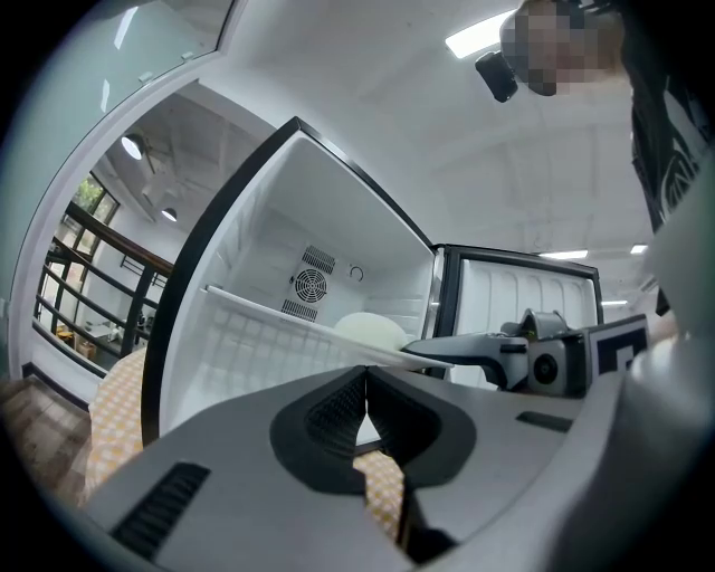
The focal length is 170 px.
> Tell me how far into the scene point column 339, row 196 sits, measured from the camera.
28.5 centimetres
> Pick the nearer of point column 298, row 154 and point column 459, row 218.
Point column 298, row 154
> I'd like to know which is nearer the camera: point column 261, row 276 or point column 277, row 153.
Point column 277, row 153
